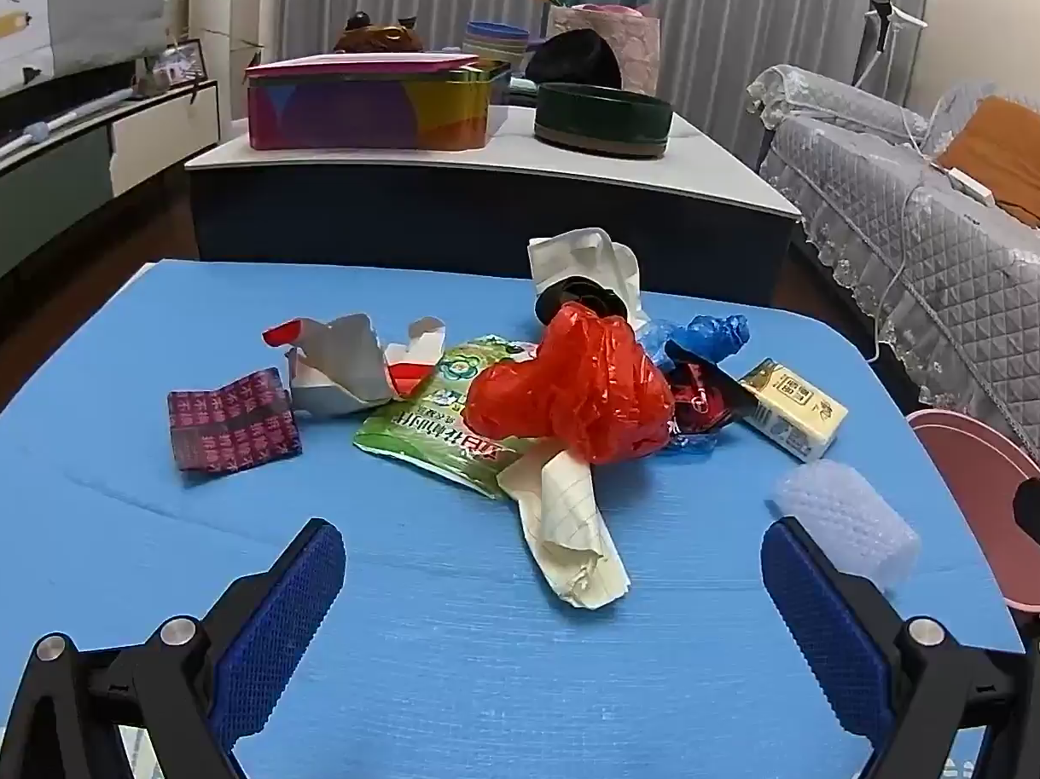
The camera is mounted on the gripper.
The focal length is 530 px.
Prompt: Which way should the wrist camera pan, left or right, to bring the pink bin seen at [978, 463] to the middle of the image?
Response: Right

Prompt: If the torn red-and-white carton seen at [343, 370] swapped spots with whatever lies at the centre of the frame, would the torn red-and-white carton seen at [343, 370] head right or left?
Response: Right

